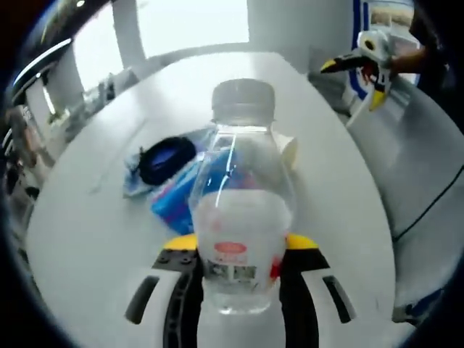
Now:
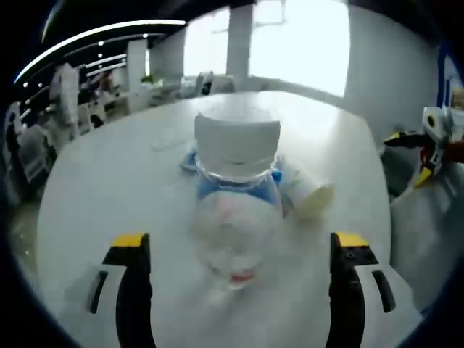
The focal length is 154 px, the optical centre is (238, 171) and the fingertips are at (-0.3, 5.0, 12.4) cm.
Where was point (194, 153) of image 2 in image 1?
[133, 170]
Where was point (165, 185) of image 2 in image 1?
[120, 225]
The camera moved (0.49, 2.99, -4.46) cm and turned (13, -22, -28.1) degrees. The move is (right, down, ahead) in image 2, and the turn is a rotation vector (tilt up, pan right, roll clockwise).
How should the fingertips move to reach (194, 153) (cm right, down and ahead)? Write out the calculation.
In image 1: (133, 170)
Lens distortion: too large to triangulate
Depth by eye ≈ 32.5 cm
Right of the camera ≈ -9.5 cm
Down from the camera ≈ -3.9 cm
Offset = (right, down, depth) − fingertips = (-9.5, -3.9, 32.5) − (-0.3, 5.0, 12.4) = (-9.2, -8.9, 20.1) cm
Is that point where the fingertips would close? no
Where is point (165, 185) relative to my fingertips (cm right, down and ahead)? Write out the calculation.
In image 1: (120, 225)
Lens distortion: too large to triangulate
Depth by eye ≈ 26.9 cm
Right of the camera ≈ -13.8 cm
Down from the camera ≈ 2.8 cm
Offset = (right, down, depth) − fingertips = (-13.8, 2.8, 26.9) − (-0.3, 5.0, 12.4) = (-13.5, -2.2, 14.5) cm
Is that point where the fingertips would close? no
